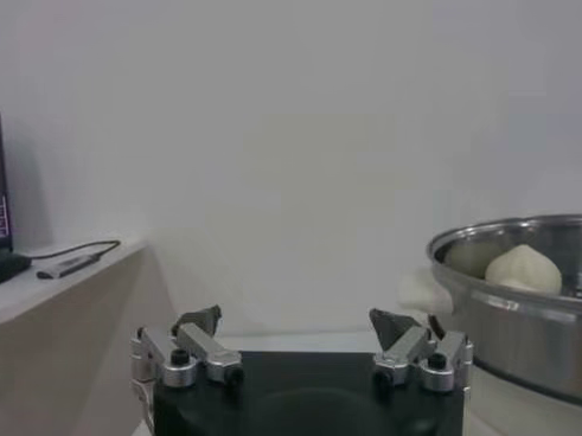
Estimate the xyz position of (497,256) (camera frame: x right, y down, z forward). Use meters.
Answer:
(0.245, 0.046, 0.467)

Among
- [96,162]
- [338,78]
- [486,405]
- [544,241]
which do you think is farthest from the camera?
[96,162]

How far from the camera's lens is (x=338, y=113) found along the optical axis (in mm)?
667

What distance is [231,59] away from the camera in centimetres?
67.1

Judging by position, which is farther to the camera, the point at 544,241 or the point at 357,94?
the point at 357,94

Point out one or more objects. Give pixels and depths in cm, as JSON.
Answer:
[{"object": "steamer", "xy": [565, 342], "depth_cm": 24.8}, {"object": "bun", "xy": [523, 269], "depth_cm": 42.4}]

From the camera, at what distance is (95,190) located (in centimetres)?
72.6

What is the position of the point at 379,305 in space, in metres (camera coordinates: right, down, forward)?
(0.160, 0.157, 0.707)

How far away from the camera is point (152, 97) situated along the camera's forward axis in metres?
0.692

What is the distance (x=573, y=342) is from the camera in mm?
245

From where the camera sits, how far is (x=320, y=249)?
702mm

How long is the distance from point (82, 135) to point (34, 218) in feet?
0.636

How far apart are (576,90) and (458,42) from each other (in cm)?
20.2

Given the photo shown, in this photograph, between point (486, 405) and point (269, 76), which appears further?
point (269, 76)

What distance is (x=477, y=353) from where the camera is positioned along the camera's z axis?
0.305 metres

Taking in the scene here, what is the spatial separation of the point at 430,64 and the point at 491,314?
48.9 cm

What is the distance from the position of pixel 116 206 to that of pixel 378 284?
1.659 ft

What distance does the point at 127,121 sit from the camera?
27.65 inches
